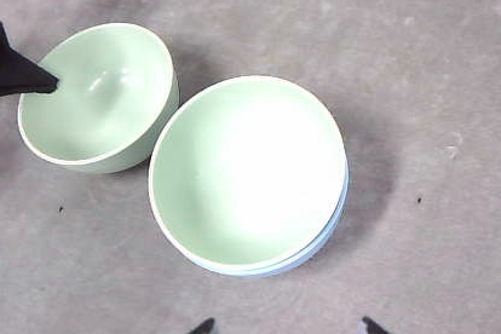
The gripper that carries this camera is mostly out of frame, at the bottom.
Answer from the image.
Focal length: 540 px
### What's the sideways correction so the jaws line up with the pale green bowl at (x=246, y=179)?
Left 1.3 inches.

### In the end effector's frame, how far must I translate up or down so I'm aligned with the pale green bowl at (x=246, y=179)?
Down 1.9 inches.

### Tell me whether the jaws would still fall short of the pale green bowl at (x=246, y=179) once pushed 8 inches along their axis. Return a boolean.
True

